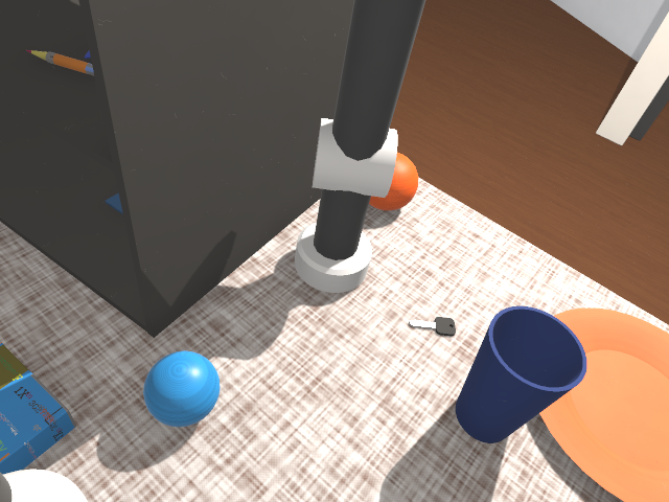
Between the ball at 181,389 and the key at 437,325, what's the distance? Report lengths in cm. Use a full sentence.
The distance of the ball at 181,389 from the key at 437,325 is about 25.4 cm.
Which one is deeper in the image, pixel 636,256 or the cup at 531,357? Use a full sentence.
Between the cup at 531,357 and pixel 636,256, the greater distance from the camera belongs to pixel 636,256.
From the camera, how far is the key at 437,325? Report lengths in cm. Use a full sentence.
The distance from the camera to the key at 437,325 is 50.5 cm.
Note to self: check how much farther pixel 132,320 is from the camera than pixel 250,7. Report lengths in cm. Use a full sentence.
The distance from the camera to pixel 132,320 exceeds that to pixel 250,7 by 11.8 cm.
